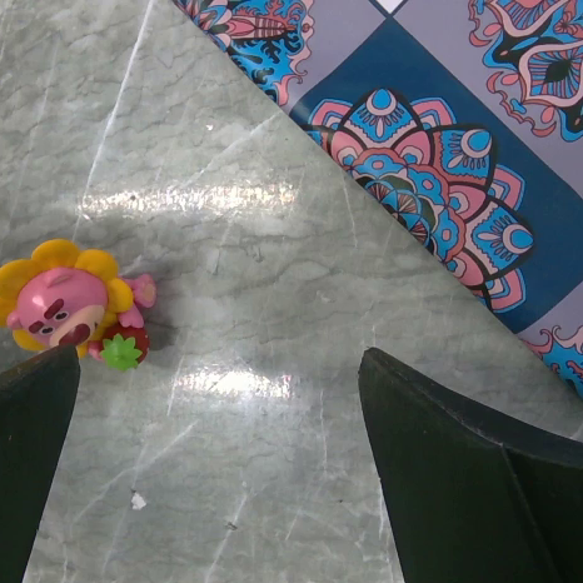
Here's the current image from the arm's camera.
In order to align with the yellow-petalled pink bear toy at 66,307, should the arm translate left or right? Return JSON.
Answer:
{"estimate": "left"}
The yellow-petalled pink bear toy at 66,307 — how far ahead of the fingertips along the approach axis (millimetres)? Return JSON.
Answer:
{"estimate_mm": 36}
